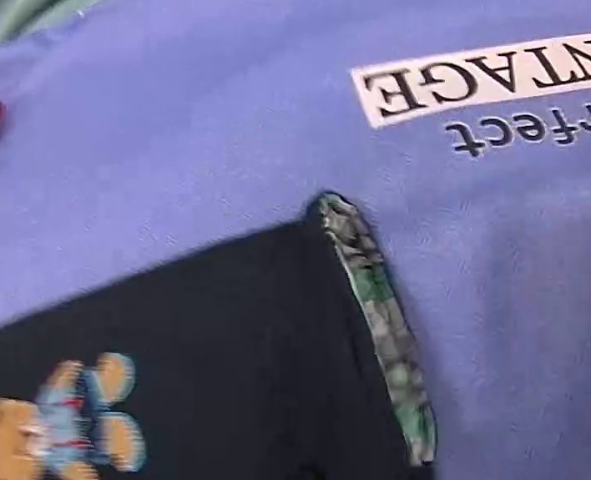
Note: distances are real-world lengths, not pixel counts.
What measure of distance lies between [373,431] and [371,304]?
40mm

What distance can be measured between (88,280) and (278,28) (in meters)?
0.156

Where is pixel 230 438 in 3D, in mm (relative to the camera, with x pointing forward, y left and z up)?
(154, 22, -62)

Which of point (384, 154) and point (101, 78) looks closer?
point (384, 154)

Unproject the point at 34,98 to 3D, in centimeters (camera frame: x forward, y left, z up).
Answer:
(29.7, 17.0, 9.9)

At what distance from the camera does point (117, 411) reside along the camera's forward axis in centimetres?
17.0

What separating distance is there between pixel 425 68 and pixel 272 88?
71 mm

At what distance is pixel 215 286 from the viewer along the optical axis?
185 millimetres

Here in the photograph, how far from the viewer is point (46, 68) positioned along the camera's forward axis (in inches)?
12.19

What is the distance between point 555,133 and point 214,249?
14.5 centimetres

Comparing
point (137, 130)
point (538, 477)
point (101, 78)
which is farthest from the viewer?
point (101, 78)

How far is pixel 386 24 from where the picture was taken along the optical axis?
0.245 metres

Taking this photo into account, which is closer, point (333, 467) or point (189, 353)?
point (333, 467)

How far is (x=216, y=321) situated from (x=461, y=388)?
0.281 ft

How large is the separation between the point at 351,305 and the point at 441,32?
15.4 cm

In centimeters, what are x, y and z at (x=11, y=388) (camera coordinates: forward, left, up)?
(19.0, 12.4, -5.5)

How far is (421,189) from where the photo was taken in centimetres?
19.2

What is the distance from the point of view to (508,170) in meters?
0.189

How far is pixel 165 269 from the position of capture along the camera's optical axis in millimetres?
196

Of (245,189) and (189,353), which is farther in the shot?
(245,189)

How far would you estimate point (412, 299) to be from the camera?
16.9cm

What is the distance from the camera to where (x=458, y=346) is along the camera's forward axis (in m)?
0.156

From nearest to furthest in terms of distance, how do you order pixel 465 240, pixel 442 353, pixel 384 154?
pixel 442 353 < pixel 465 240 < pixel 384 154
